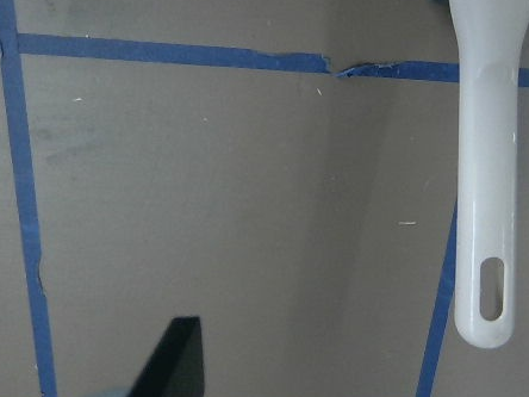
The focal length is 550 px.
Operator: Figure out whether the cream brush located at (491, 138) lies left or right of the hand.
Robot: Right
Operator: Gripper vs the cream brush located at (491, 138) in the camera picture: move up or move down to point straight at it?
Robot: Up
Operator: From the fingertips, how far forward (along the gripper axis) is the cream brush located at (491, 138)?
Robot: 6.8 cm
